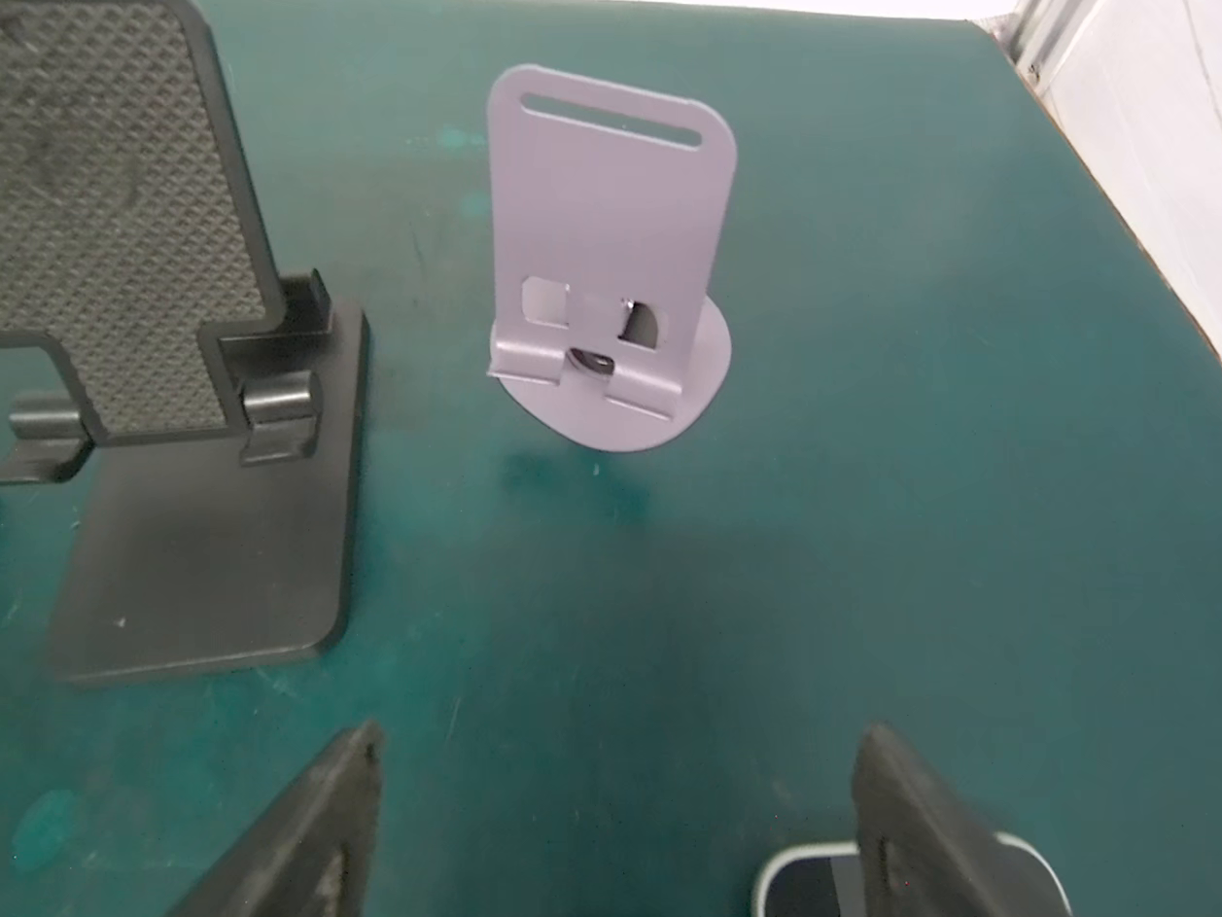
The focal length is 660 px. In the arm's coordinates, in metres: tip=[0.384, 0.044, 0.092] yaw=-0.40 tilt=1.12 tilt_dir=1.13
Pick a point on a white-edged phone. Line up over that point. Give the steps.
White-edged phone: pixel (813, 896)
Spot straight below the gripper: (584, 826)
Error right in the picture ~ 0.052 m
Error up in the picture ~ -0.013 m
Picture right, in the arm's axes = (cos(yaw), sin(yaw)) = (cos(-0.40), sin(-0.40)) = (0.921, -0.389)
Picture up, in the arm's axes = (-sin(yaw), cos(yaw)) = (0.389, 0.921)
Move = error right * picture right + error up * picture up = 0.052 * (0.921, -0.389) + (-0.013) * (0.389, 0.921) = (0.043, -0.032) m
New position = tip + move = (0.384, 0.044) + (0.043, -0.032) = (0.427, 0.012) m
Length of the move = sqrt(0.043**2 + (-0.032)**2) = 0.054 m
Lined up already (within 0.02 m)? 0.054 >= 0.02, so no
